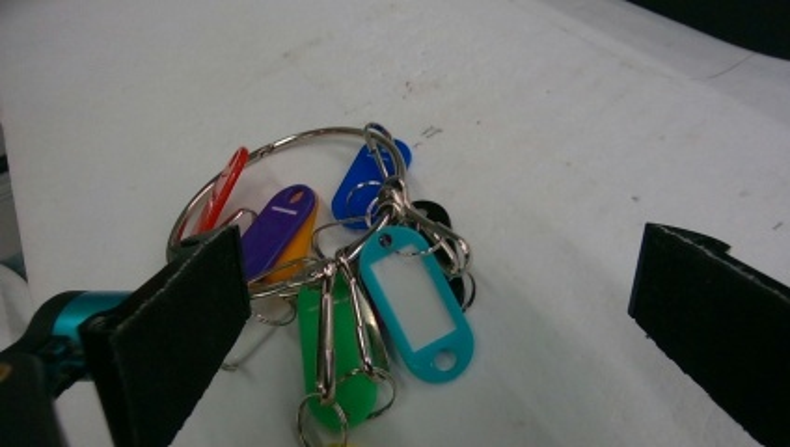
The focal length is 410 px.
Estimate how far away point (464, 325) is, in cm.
11.8
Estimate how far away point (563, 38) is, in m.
0.206
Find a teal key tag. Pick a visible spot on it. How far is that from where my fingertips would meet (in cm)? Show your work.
Where the fingertips would meet: at (426, 246), depth ≈ 11.2 cm
Teal key tag: at (405, 280), depth ≈ 12.0 cm
Forward = object depth - fingertip depth = 12.0 - 11.2 = 0.8 cm
Right of the fingertips ≈ -0.6 cm
Down from the fingertips ≈ 1.0 cm
Straight-line distance = √(forward² + right² + down²) = √(0.8² + (-0.6)² + 1.0²) = 1.4 cm
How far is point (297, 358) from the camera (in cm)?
12.5
